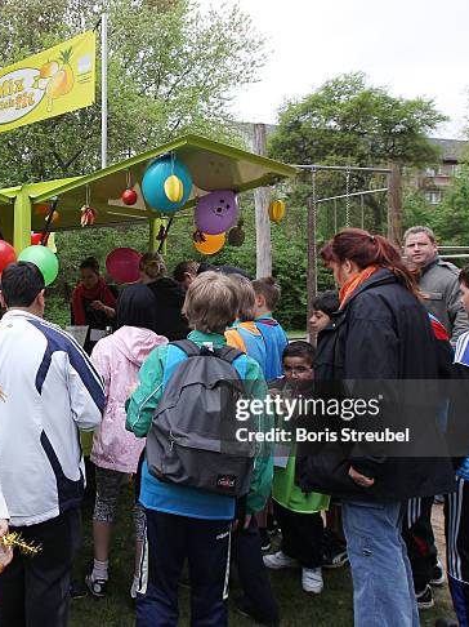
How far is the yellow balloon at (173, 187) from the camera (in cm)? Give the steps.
Edges: (173, 174), (173, 202)
Physical span ≈ 17.6 cm
Apparent span = 202 - 174 = 28 px
Focal length ≈ 590 px
Depth = focal length × physical span / apparent span = 590 × 17.6 / 28 = 370.9 cm
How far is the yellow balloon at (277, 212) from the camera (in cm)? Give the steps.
Edges: (277, 198), (277, 223)
Physical span ≈ 18.7 cm
Apparent span = 223 - 198 = 25 px
Depth = focal length × physical span / apparent span = 590 × 18.7 / 25 = 441.3 cm
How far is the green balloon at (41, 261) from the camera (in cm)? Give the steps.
Edges: (24, 248), (56, 278)
Physical span ≈ 28.9 cm
Apparent span = √((56 - 24)² + (278 - 248)²) = 44 px
Depth = focal length × physical span / apparent span = 590 × 28.9 / 44 = 387.5 cm
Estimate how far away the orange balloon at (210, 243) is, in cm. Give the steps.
Edges: (193, 243), (225, 243)
Physical span ≈ 30.6 cm
Apparent span = 225 - 193 = 32 px
Depth = focal length × physical span / apparent span = 590 × 30.6 / 32 = 564.2 cm
